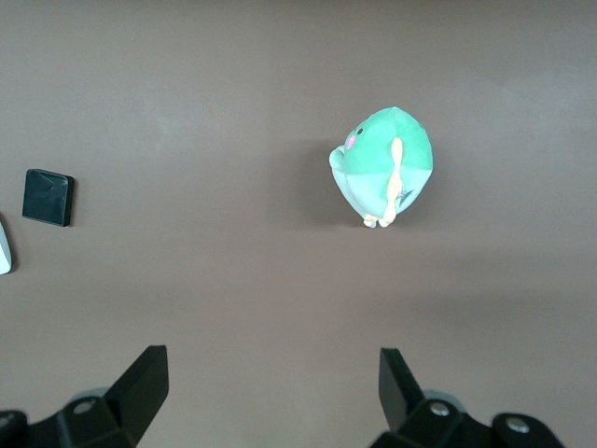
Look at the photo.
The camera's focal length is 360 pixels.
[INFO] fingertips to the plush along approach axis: 252 millimetres
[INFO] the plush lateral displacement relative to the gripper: right: 105 millimetres
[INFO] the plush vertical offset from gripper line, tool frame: up: 96 millimetres
